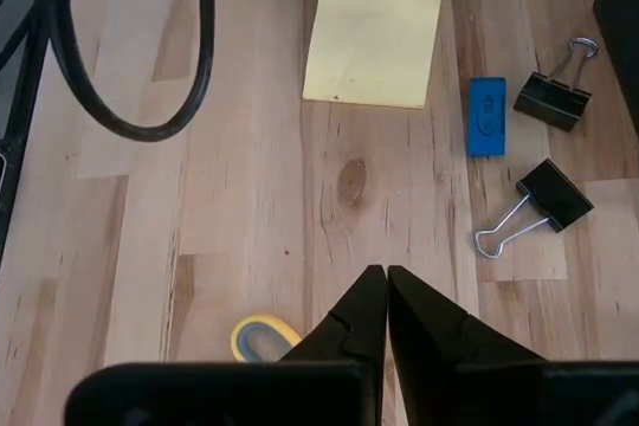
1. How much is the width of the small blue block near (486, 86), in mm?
19 millimetres.
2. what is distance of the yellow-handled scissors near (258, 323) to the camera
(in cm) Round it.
21 centimetres.
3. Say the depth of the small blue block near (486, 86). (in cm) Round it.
21 centimetres.
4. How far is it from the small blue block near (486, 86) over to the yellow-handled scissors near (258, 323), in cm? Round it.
18 centimetres.
